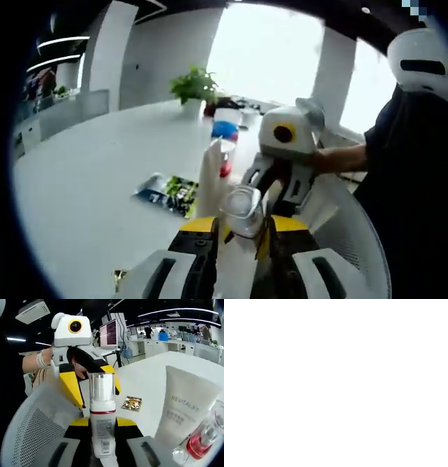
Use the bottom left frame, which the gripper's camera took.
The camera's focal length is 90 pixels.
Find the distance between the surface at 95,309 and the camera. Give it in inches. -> 19.3 in, roughly.
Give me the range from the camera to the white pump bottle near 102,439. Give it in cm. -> About 8.3 cm from the camera.
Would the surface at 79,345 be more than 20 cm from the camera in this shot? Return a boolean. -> False
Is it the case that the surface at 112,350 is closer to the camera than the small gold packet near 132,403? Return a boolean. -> False
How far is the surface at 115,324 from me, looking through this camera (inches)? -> 20.9 in or so.
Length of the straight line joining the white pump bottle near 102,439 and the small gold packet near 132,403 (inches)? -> That's roughly 9.1 in.
